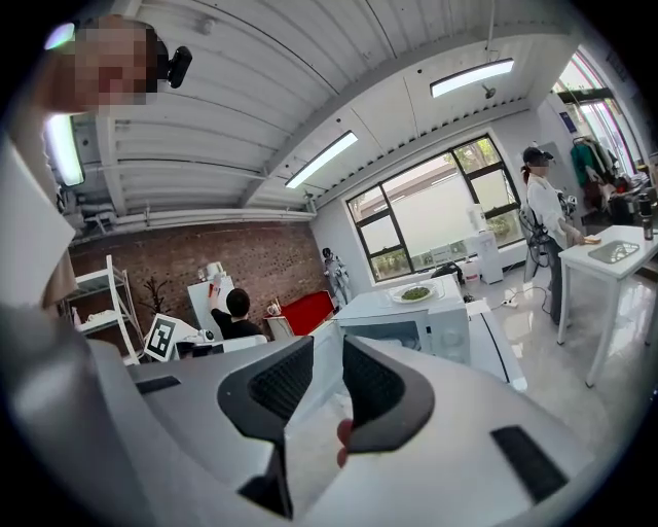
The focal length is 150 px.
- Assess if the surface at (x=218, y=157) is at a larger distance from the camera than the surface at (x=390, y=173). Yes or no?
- no
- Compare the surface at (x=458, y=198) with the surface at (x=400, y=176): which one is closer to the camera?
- The surface at (x=458, y=198) is the nearer one.
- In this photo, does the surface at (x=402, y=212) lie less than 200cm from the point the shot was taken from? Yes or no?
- no
